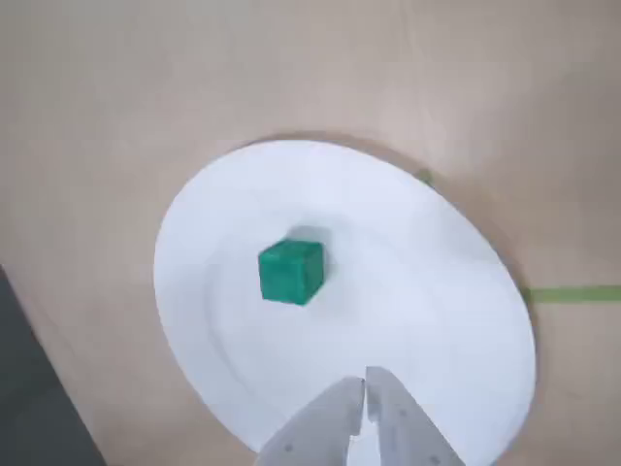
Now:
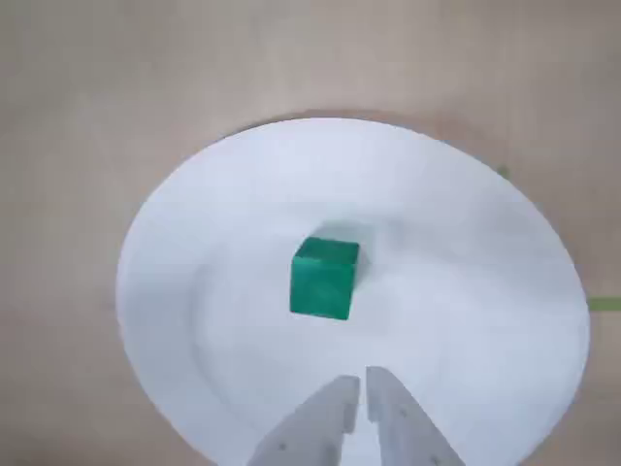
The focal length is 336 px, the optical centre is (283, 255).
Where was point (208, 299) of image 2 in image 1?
[217, 292]
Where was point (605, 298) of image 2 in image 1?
[557, 289]
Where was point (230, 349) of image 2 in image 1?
[237, 335]
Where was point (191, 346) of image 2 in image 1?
[208, 331]
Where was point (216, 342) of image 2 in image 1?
[226, 328]
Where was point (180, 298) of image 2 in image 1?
[197, 291]
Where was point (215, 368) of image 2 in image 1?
[227, 351]
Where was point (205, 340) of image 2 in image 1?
[218, 327]
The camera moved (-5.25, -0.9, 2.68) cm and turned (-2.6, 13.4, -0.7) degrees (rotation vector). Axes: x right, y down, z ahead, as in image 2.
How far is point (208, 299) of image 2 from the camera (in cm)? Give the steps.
In image 1: (217, 292)
Lens distortion: small
Without the rotation = (217, 292) rotated by (2.6, -13.4, 0.7) degrees = (130, 277)
Shift in x = 130 - 208 = -78 px
Pixels from centre = 130 - 283 = -153 px
Depth = (focal length × move right - pixels from centre × move ahead) / shift = (336 × (-5.25) - (-153) × 2.68) / (-78) = (-1764 - (-410.04)) / (-78) = -1353.96 / (-78) = 17.4 cm
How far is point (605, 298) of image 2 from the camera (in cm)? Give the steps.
In image 1: (557, 289)
Lens distortion: small
Without the rotation = (557, 289) rotated by (2.6, -13.4, 0.7) degrees = (444, 272)
Shift in x = 444 - 605 = -161 px
Pixels from centre = 444 - 283 = 161 px
Depth = (focal length × move right - pixels from centre × move ahead) / shift = (336 × (-5.25) - 161 × 2.68) / (-161) = (-1764 - 431.48) / (-161) = -2195.48 / (-161) = 13.6 cm
